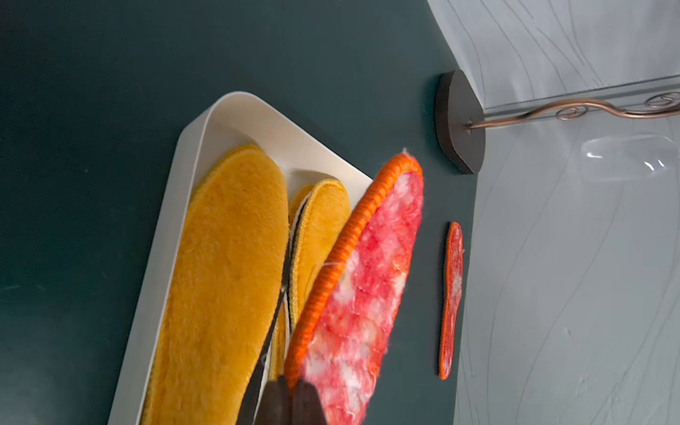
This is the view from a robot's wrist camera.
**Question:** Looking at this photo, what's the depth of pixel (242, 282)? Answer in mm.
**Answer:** 164mm

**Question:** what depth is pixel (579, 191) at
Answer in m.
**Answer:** 0.617m

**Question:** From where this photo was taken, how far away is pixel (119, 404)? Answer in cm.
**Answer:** 13.0cm

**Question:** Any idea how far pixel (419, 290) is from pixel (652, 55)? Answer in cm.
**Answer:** 47.4cm

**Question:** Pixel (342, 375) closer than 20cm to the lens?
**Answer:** yes

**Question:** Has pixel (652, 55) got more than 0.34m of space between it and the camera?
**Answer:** yes

